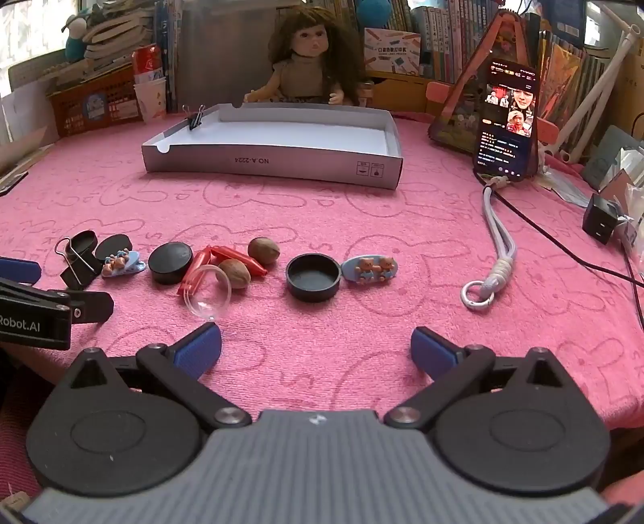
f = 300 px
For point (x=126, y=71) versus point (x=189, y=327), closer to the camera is point (x=189, y=327).
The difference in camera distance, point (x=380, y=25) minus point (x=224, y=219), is 0.231 metres.
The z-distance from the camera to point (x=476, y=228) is 0.250 metres.
